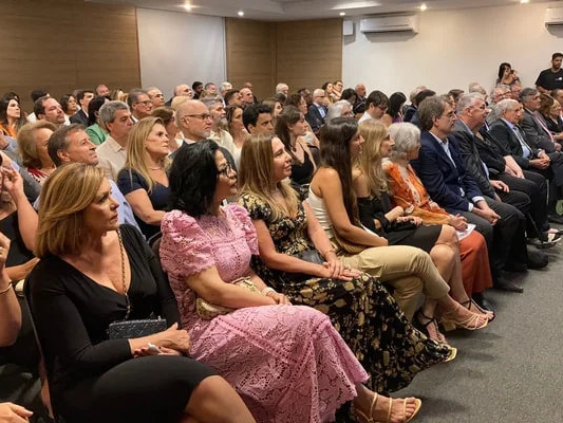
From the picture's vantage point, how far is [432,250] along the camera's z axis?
2918 mm

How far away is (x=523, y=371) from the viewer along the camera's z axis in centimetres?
257

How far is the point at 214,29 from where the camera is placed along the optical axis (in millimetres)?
11737

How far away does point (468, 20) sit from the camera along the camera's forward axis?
10487 millimetres

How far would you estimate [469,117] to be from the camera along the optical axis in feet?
13.7

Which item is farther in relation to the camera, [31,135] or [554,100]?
[554,100]

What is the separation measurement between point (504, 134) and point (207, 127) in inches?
109

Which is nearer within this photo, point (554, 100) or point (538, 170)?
point (538, 170)

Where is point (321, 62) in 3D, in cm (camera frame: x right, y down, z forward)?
(94, -347, 1261)

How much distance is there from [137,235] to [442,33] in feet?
34.1

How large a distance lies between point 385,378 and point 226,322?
2.69 ft

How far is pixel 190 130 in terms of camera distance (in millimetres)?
3990

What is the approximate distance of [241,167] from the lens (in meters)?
2.51

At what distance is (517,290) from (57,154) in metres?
2.92

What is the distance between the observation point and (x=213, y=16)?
11627mm

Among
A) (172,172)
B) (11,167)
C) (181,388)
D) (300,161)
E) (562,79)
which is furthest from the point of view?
(562,79)

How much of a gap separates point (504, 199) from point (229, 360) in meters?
3.09

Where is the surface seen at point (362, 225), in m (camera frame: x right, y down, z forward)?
(0.43, 0.08, 2.87)

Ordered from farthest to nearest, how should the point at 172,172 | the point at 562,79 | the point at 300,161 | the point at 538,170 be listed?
1. the point at 562,79
2. the point at 538,170
3. the point at 300,161
4. the point at 172,172

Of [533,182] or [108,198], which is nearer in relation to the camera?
[108,198]

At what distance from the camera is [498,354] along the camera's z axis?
2.74 metres

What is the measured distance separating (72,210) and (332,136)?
1512 mm

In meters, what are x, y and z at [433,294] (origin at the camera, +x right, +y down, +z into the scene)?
(0.77, 0.42, 2.72)
